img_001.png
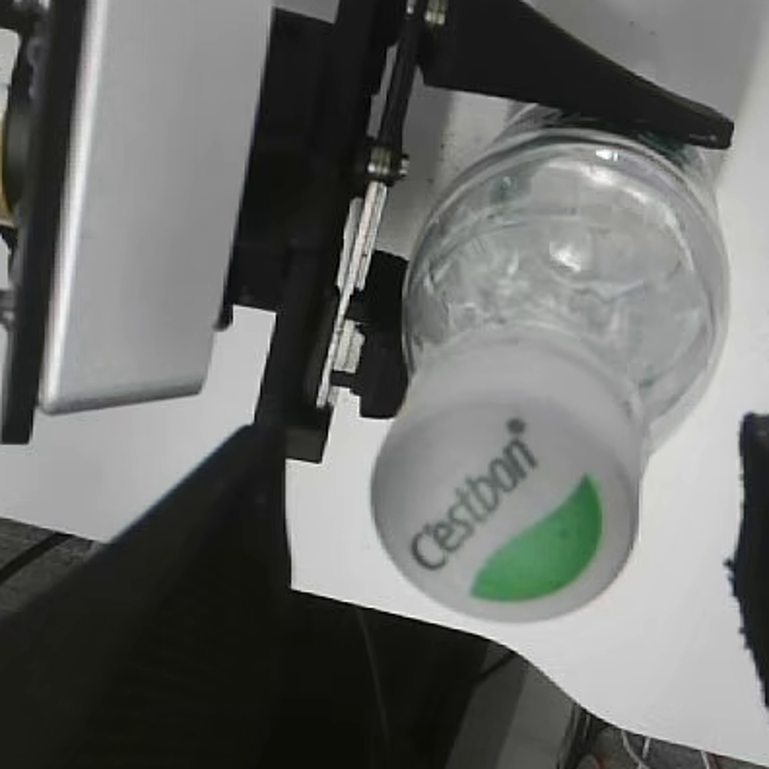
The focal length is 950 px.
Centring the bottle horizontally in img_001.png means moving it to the left.
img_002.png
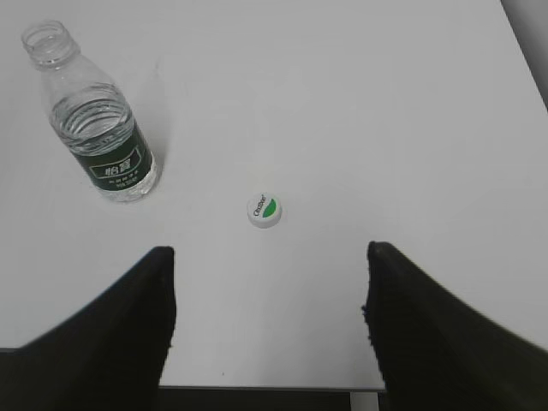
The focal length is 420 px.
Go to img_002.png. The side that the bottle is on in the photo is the left.
